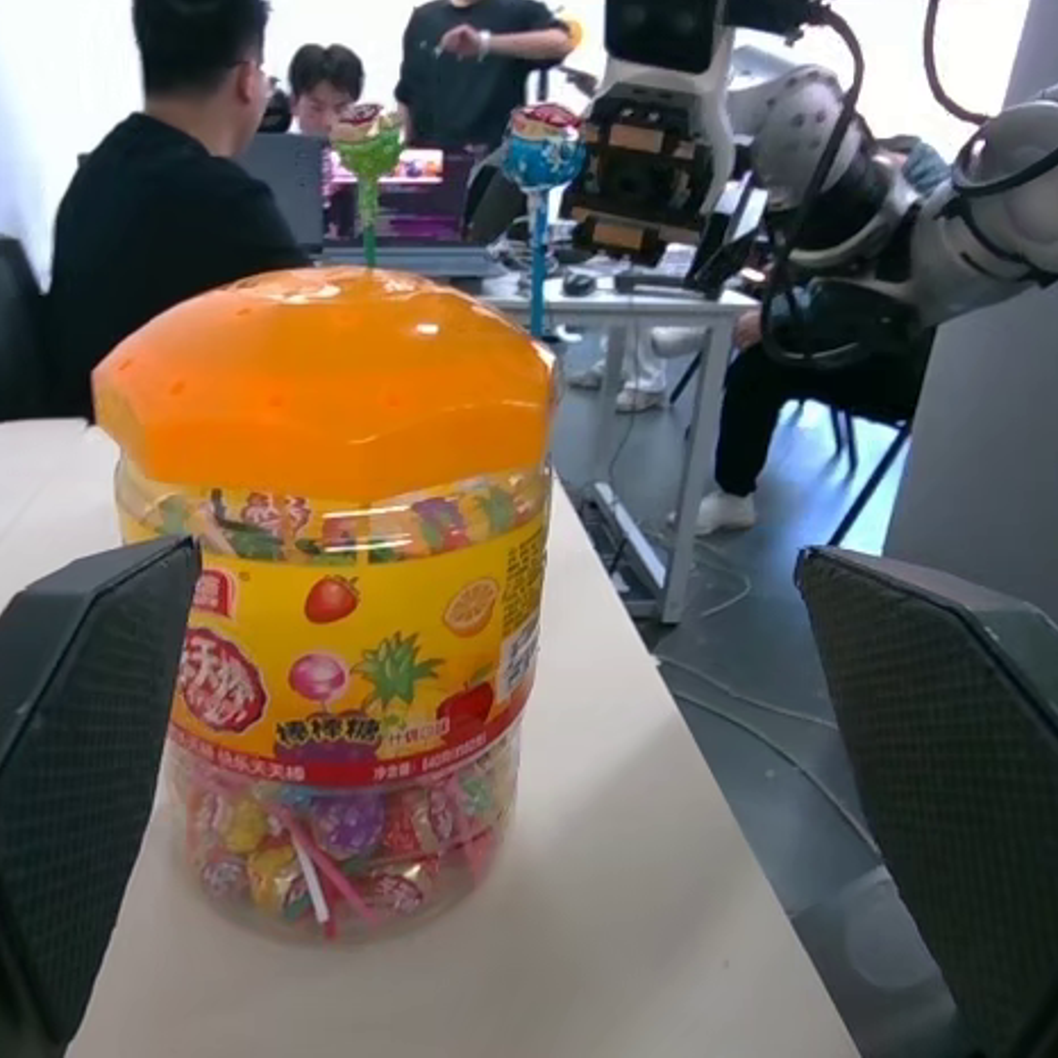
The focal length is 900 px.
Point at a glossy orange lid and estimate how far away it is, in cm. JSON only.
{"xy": [321, 382], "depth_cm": 22.4}
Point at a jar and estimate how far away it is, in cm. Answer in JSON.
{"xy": [337, 423], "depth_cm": 22.1}
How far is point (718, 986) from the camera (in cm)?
29.2
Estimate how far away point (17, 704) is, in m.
0.063
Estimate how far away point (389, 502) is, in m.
0.222
